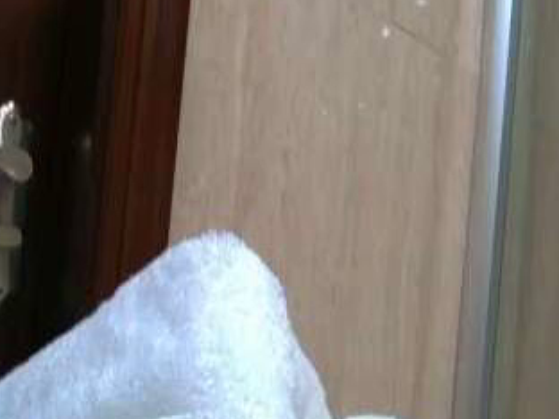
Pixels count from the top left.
<question>What's the length of the vector from the surface at (242, 414) to the towel seen at (174, 366) (centimetres)? Digits only.</question>
<answer>2.8</answer>
<question>Depth to the surface at (533, 409), please. I need it in centimetres. Digits only.</question>
<answer>78.5</answer>
<question>Guess how far the surface at (242, 414) is from the lens. I need it in centimetres. Digits only.</question>
<answer>18.2</answer>
